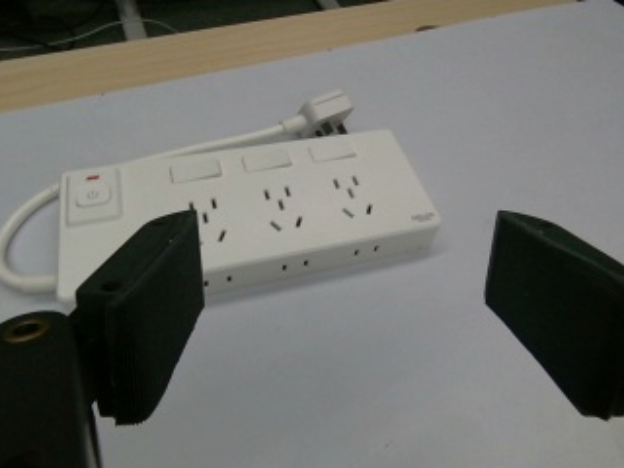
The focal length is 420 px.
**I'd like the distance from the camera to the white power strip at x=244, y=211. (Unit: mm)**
245 mm.

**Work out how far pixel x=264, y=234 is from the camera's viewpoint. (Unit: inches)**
Pixel x=264, y=234 sits about 9.4 in away.

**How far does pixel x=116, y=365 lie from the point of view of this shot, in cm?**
7.1 cm.

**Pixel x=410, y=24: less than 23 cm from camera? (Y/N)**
N

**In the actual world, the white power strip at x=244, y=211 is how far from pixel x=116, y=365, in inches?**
Best guess: 7.0 in.

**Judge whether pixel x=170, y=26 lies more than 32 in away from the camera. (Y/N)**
Y

